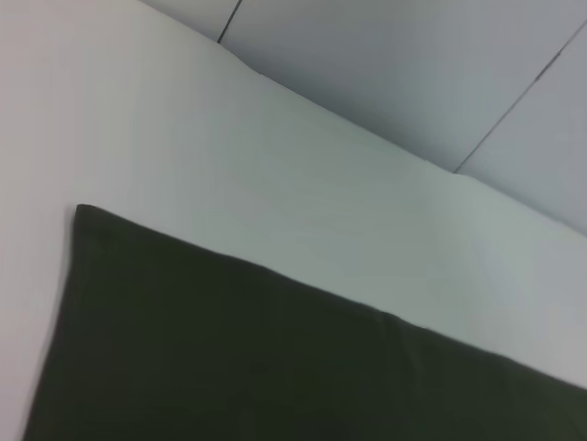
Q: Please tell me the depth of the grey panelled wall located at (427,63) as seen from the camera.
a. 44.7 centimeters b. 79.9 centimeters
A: b
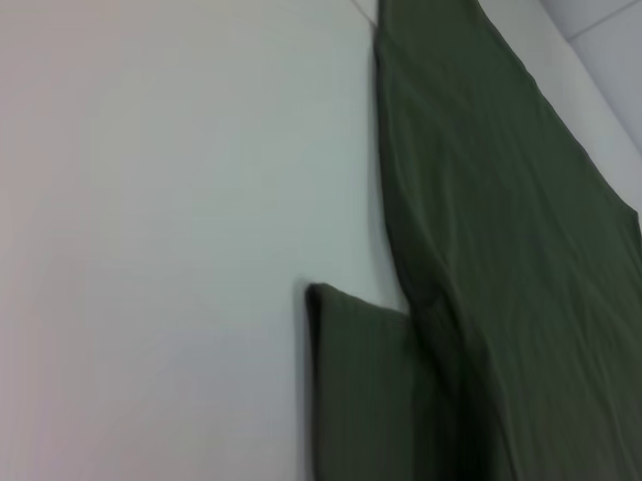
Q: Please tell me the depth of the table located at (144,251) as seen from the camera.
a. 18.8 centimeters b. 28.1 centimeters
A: a
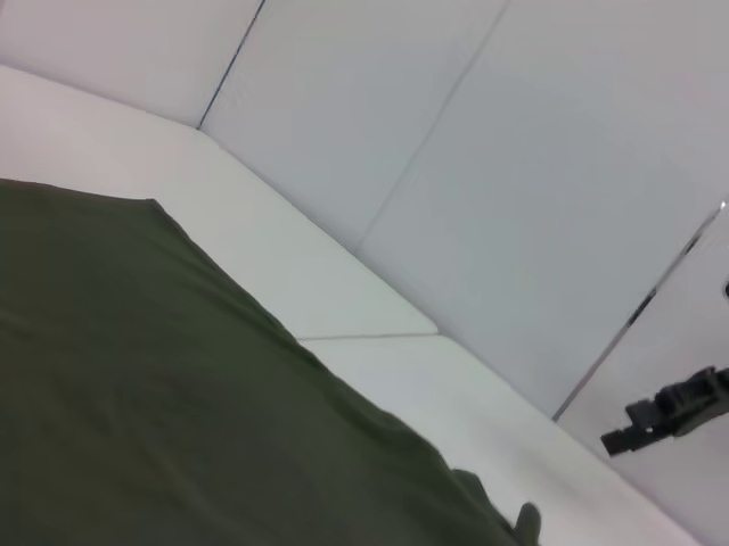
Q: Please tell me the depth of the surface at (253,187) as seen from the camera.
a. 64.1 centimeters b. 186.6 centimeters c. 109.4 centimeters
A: c
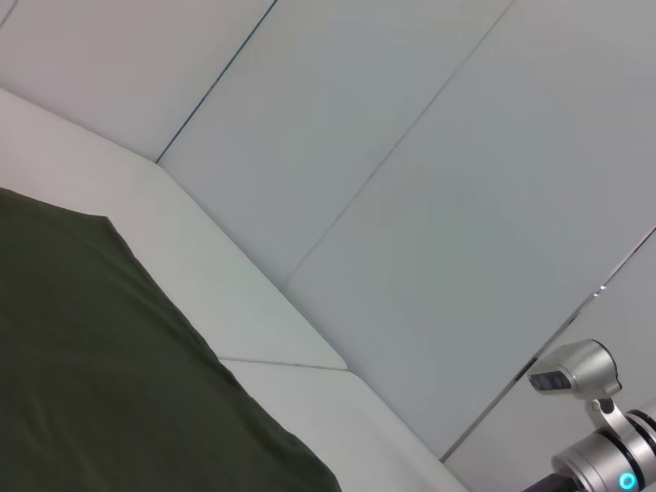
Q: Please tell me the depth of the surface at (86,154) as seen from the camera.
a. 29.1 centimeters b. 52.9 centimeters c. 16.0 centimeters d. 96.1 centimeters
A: d
